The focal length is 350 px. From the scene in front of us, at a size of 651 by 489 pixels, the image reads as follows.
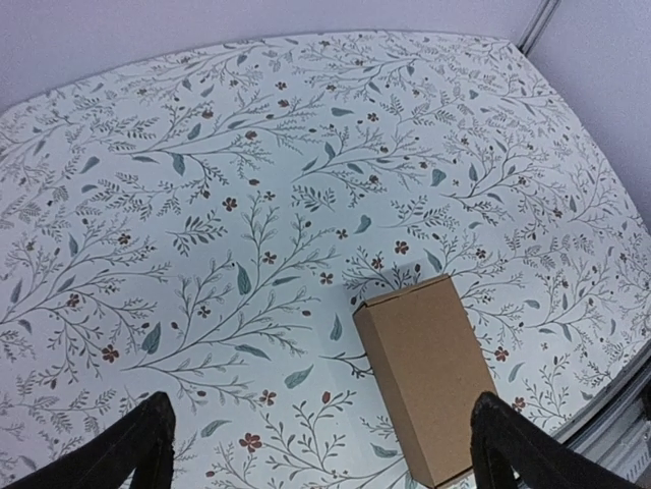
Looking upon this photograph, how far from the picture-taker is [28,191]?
0.352 meters

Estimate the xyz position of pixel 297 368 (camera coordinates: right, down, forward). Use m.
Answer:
(-0.023, 0.122, 0.312)

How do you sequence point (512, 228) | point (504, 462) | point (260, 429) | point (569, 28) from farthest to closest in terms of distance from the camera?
1. point (569, 28)
2. point (512, 228)
3. point (260, 429)
4. point (504, 462)

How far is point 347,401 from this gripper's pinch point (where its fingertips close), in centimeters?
23.5

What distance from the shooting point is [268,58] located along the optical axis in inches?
19.78

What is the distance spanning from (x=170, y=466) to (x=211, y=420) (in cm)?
22.4

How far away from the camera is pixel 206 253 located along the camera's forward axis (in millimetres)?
351

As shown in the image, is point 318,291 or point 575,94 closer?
point 318,291

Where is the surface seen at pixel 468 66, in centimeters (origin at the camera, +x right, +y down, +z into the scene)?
(28.2, -33.3, 57.4)

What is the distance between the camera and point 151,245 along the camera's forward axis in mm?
346

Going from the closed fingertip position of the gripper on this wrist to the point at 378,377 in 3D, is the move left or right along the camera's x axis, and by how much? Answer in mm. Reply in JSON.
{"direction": "right", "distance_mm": 53}

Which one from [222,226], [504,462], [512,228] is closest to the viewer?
[504,462]

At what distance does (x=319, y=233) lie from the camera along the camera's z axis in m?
0.377

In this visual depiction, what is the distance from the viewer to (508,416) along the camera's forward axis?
7.5 cm

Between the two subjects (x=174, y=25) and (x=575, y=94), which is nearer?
(x=174, y=25)

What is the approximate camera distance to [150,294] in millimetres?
323

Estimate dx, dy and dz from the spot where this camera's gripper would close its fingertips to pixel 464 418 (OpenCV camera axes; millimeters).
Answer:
(123, 103, 165)

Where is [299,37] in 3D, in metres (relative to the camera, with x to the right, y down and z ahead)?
(-0.040, -0.355, 0.540)

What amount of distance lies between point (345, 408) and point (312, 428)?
3.6 cm

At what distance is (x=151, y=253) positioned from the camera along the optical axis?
0.342m

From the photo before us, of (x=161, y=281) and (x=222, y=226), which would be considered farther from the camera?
(x=222, y=226)

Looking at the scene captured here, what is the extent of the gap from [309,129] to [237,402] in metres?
0.337

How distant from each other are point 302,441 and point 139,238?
0.883 feet

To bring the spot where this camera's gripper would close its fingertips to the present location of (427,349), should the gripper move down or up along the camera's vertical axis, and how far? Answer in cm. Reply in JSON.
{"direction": "down", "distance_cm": 4.3}

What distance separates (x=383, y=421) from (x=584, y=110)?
77.2 cm

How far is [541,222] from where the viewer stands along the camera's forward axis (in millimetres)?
429

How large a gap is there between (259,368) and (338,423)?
90 millimetres
